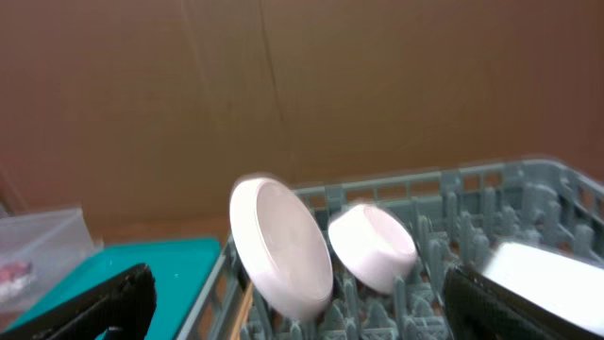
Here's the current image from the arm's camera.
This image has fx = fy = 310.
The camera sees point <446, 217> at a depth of 19.7 inches.
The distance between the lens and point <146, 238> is 27.6 inches.
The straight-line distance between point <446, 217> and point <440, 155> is 5.8 inches.
